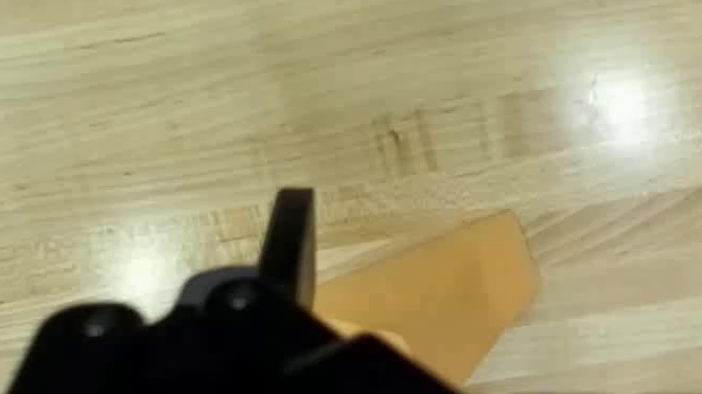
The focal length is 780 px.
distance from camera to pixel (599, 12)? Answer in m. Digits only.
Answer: 0.271
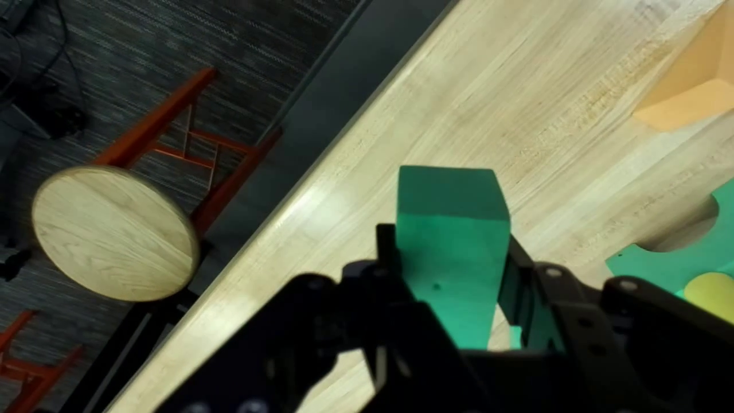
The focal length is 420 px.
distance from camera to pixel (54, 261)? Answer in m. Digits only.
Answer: 0.903
